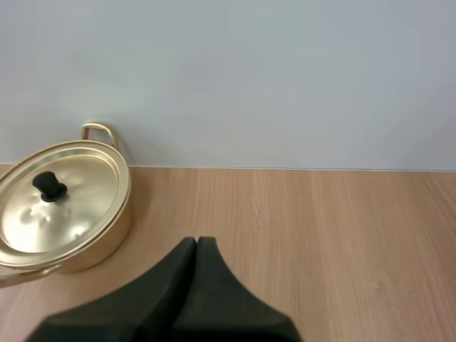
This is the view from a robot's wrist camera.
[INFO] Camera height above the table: 32.2 centimetres.
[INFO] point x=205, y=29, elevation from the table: 20.6 centimetres.
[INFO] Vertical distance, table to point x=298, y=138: 6.5 centimetres.
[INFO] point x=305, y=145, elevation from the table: 5.2 centimetres.
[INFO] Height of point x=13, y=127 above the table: 7.9 centimetres.
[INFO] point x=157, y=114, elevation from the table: 10.3 centimetres.
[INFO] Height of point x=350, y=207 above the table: 0.0 centimetres.
